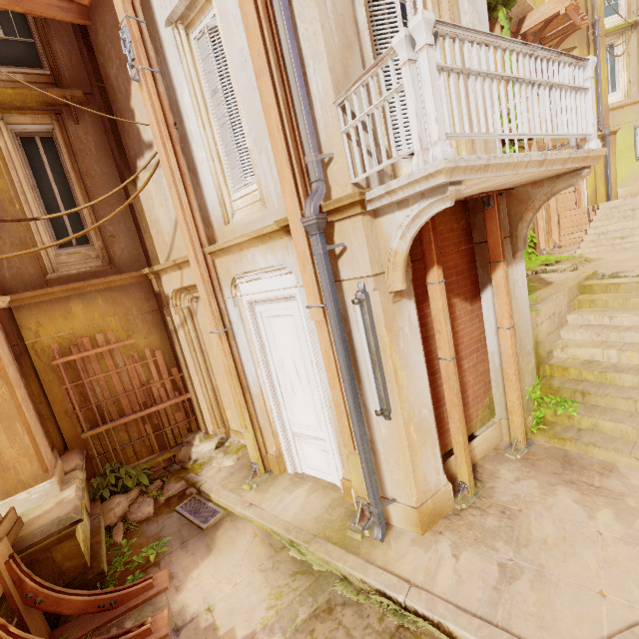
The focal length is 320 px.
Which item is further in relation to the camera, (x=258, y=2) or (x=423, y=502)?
(x=423, y=502)

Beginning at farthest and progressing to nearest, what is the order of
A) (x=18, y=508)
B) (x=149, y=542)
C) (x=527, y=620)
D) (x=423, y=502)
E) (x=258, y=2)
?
(x=149, y=542), (x=18, y=508), (x=423, y=502), (x=258, y=2), (x=527, y=620)

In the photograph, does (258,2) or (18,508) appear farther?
(18,508)

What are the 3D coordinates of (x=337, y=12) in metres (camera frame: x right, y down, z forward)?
(0.21, -3.42, 3.56)

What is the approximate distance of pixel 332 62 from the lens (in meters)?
3.55

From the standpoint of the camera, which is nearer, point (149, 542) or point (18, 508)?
point (18, 508)

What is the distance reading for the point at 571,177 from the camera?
431 centimetres

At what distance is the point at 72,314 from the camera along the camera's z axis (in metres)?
6.59

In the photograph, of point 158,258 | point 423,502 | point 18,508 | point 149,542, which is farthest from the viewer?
point 158,258

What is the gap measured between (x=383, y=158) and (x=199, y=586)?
6060mm

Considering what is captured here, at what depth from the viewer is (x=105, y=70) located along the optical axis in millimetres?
6535

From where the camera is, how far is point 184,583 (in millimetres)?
4633

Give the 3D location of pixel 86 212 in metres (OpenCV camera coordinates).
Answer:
(-5.06, -2.33, 6.94)

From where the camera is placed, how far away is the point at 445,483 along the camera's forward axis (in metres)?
4.66

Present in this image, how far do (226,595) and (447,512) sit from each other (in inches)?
129

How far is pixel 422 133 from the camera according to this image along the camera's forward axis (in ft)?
9.32

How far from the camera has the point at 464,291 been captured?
5.28 metres

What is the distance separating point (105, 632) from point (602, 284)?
10.9 m

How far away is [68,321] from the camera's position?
656 centimetres

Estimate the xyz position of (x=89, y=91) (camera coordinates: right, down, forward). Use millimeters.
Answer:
(-4859, -4817, 6746)

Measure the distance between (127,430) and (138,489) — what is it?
1275 mm

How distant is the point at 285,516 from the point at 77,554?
3.01 meters

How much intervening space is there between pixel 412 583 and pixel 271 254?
465 centimetres
